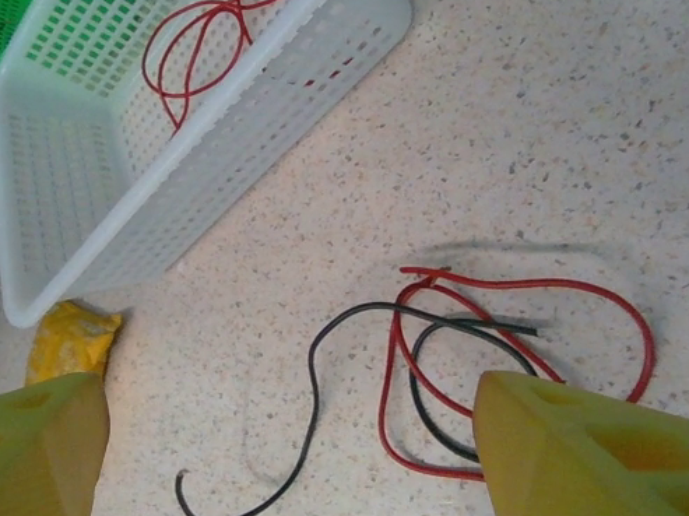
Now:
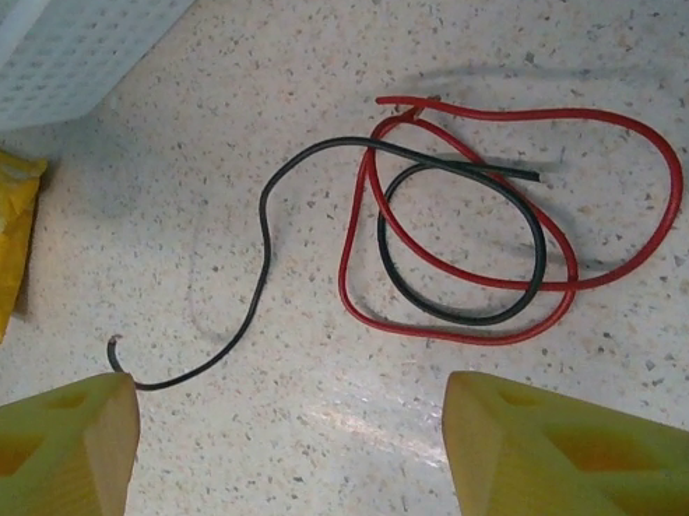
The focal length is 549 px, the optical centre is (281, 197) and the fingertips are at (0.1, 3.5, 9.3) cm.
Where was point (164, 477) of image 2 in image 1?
out of view
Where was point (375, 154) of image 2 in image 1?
[403, 315]
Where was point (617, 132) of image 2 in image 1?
[596, 296]
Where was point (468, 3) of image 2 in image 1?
[468, 191]
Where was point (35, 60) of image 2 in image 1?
[126, 239]
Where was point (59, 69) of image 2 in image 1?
[142, 244]
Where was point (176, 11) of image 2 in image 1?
[237, 194]
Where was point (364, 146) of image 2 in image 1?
[393, 309]
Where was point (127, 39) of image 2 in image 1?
[198, 218]
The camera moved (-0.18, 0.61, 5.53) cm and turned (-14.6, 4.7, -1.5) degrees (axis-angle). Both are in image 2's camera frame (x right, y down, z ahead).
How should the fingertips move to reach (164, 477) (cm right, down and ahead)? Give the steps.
In image 1: out of view, so can't triangulate
Depth: about 31.5 cm
Right of the camera: about -6.8 cm
Down from the camera: about 16.2 cm
Offset = (right, down, depth) - fingertips = (-6.8, 16.2, 31.5) - (0.1, 3.5, 9.3) = (-6.9, 12.7, 22.2) cm
Between the fingers? no
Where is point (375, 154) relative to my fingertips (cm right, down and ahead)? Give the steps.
In image 1: (403, 315)
Lens distortion: small
Without the rotation = (403, 315) rotated by (14.6, -4.7, 1.5) degrees = (353, 175)
Shift in x = 353 - 375 = -22 px
Pixels from centre = 353 - 281 = 72 px
Depth = (focal length * move right - pixels from centre * move ahead) / shift = (549 * (-0.18) - 72 * 5.53) / (-22) = (-98.82 - 398.16) / (-22) = -496.98 / (-22) = 22.6 cm
Right of the camera = (x - centre x) * depth / focal length = (375 - 281) * 22.6 / 549 = 3.9 cm
Down from the camera = (y - centre y) * depth / focal length = (154 - 197) * 22.6 / 549 = -1.8 cm
Offset = (right, down, depth) - fingertips = (3.9, -1.8, 22.6) - (0.1, 3.5, 9.3) = (3.8, -5.3, 13.3) cm
Between the fingers? no
